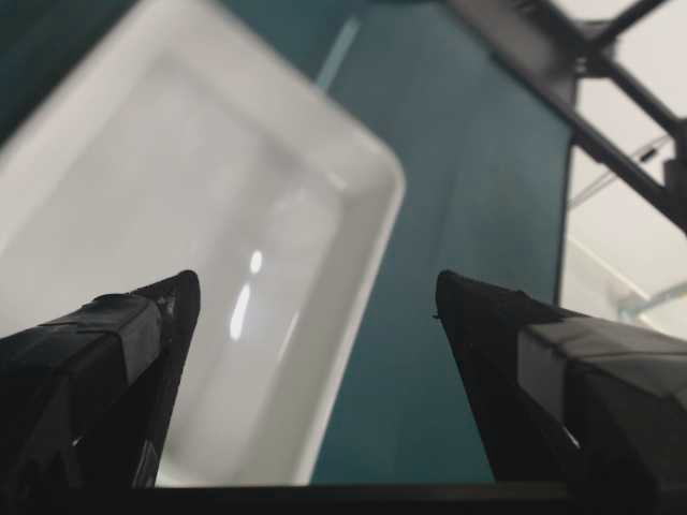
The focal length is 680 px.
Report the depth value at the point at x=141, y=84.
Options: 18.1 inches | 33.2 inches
18.1 inches
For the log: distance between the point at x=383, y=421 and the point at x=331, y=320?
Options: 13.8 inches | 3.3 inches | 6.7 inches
3.3 inches
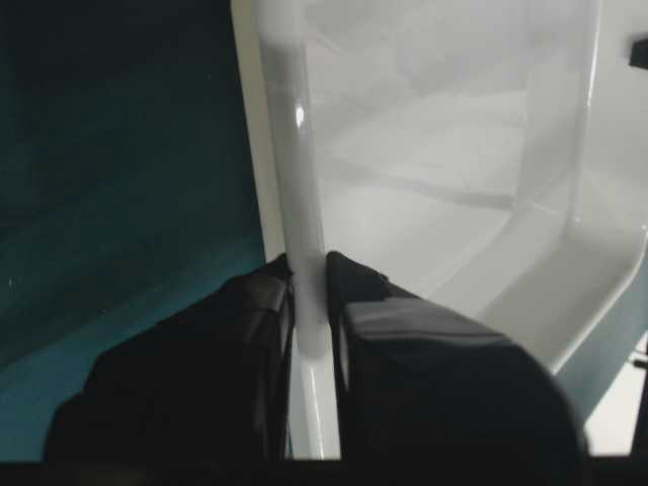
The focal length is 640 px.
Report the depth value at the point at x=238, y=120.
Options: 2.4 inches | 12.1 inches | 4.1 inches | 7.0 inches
7.0 inches
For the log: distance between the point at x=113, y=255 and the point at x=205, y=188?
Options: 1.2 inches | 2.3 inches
1.2 inches
